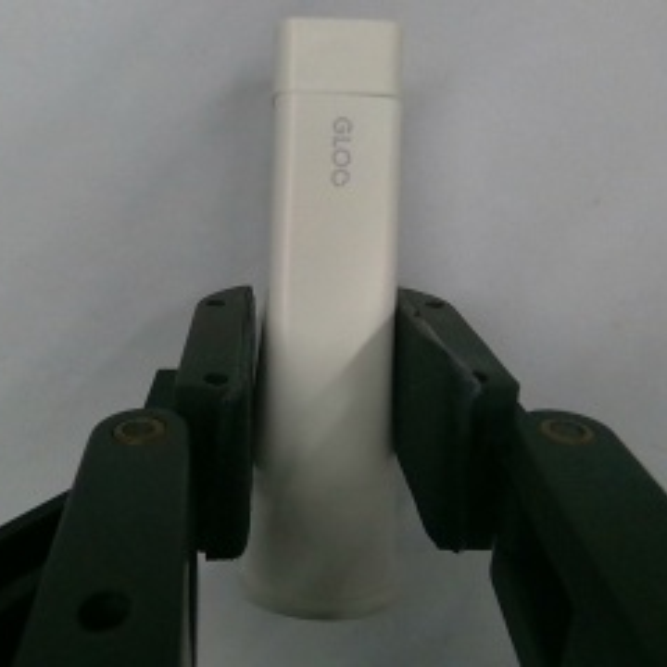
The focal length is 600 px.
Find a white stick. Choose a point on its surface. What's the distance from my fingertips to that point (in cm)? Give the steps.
Where the fingertips would meet: at (335, 368), depth ≈ 11.2 cm
White stick: at (329, 334), depth ≈ 8.1 cm
Ahead = object depth - fingertip depth = 8.1 - 11.2 = -3.1 cm
Right of the fingertips ≈ -0.4 cm
Down from the fingertips ≈ -0.6 cm
Distance = √(ahead² + right² + down²) = √((-3.1)² + (-0.4)² + (-0.6)²) = 3.2 cm
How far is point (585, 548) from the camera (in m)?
0.051
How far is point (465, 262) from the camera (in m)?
0.108
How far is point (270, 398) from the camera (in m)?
0.083
